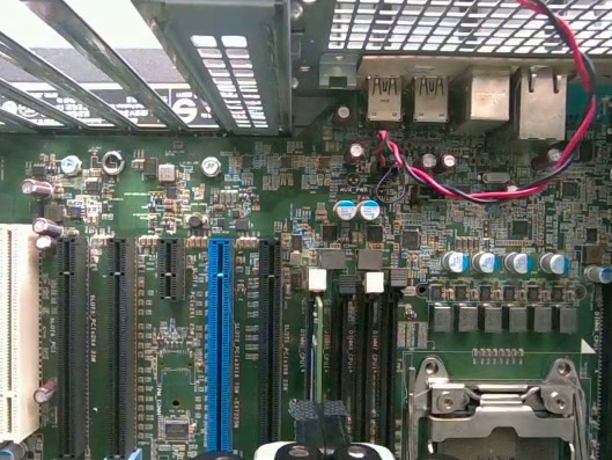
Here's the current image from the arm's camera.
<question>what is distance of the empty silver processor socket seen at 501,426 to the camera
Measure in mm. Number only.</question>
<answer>188</answer>
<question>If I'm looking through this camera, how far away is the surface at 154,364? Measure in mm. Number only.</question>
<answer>189</answer>
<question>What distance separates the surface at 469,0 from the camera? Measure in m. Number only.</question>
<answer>0.121</answer>
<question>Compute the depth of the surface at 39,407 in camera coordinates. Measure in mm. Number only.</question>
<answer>186</answer>
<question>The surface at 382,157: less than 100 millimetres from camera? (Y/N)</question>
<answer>N</answer>
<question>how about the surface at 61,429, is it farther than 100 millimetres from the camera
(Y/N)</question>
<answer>Y</answer>
